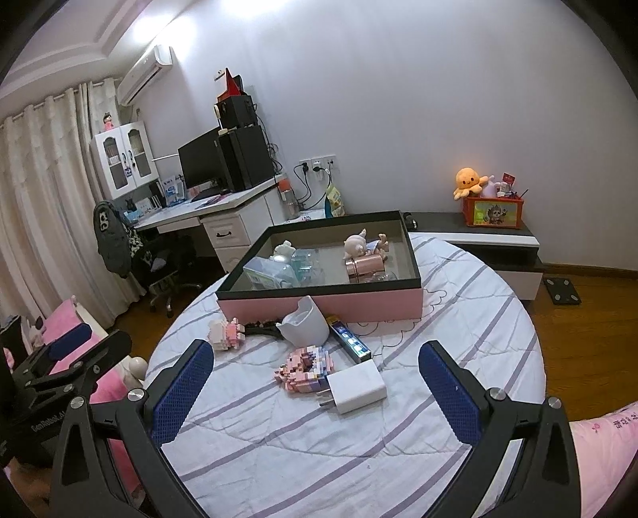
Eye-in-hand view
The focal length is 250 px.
Need the farther of the spot at pixel (486,362) and the spot at pixel (254,107) from the camera.
=> the spot at pixel (254,107)
The spot at pixel (431,184) is how far from the camera, in feet?
=> 4.0 ft
depth of the spot at pixel (134,352)
In feet, please.
=> 4.7 ft
What distance separates the spot at pixel (382,201) from the camera, in feet?
=> 4.6 ft
Quick one: depth of the spot at pixel (207,240), in feet?
=> 7.3 ft
How far off is the spot at pixel (442,231) from whoever took this picture, in feet?
=> 3.6 ft
What is the distance between the spot at pixel (207,240) and the spot at pixel (442,231), measured point to point, in feet?
=> 6.7 ft
